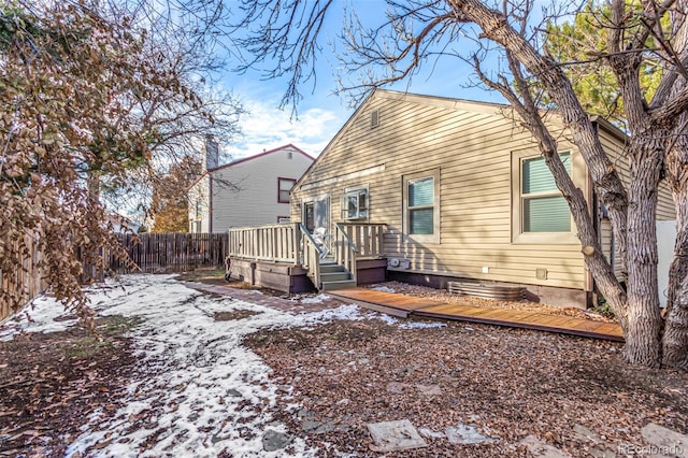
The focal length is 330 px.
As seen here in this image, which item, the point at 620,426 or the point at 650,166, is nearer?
the point at 620,426

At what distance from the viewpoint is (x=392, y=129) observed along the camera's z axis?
824cm

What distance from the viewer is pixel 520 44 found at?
3.10 metres

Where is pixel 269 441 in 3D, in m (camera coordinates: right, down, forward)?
(-0.45, 1.27, 2.01)

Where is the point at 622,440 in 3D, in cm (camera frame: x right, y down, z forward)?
(160, 121, 192)

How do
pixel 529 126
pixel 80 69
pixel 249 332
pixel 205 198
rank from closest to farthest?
pixel 80 69 → pixel 529 126 → pixel 249 332 → pixel 205 198

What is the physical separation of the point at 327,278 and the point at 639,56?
5.62 meters

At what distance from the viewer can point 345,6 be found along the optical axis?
472 centimetres

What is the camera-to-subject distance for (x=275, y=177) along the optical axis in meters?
17.8

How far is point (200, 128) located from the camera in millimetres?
10883

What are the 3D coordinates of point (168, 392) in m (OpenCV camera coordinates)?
(-1.41, 1.31, 2.67)

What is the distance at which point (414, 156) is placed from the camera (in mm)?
7641

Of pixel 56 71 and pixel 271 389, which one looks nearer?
pixel 56 71

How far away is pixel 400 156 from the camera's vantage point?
315 inches

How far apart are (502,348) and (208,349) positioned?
10.3 feet

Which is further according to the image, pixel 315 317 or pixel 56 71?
pixel 315 317

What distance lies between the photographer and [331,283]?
22.6 feet

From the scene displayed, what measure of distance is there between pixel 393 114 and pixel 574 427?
7395 mm

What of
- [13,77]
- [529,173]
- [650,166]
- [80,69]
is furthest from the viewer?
[529,173]

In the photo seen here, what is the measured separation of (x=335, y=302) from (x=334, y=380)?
3.19 metres

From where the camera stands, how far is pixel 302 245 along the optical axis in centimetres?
717

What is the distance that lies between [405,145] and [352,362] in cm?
586

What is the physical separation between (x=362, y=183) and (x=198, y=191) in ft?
28.2
